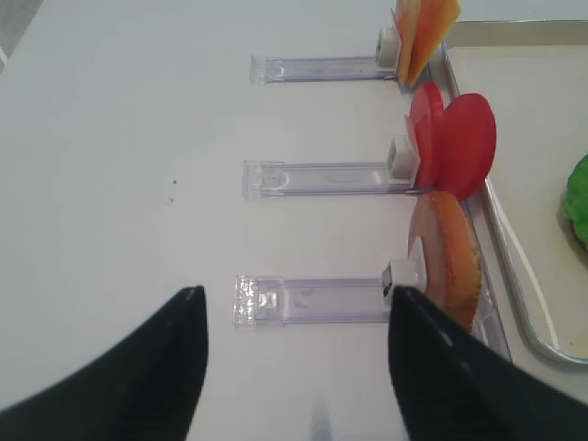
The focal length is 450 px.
Q: sideways move needed to align with the ruffled green lettuce (cm)? Reply in plain English.
A: It comes to 18.8 cm to the right.
Q: What advance is still needed to bring the fingertips level with the ruffled green lettuce (cm)? Reply in plain English.
A: 17.9 cm forward.
